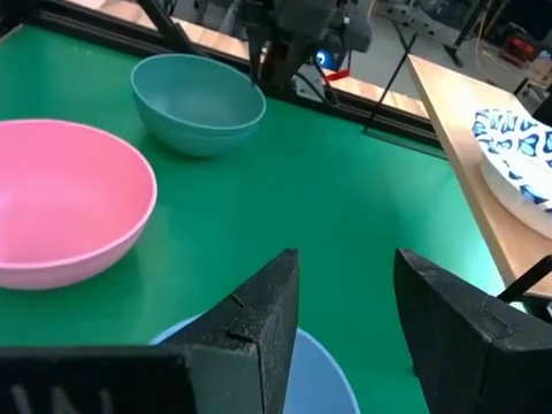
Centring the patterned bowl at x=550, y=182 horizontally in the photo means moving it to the left.
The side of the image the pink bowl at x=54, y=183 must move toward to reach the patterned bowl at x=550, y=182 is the right.
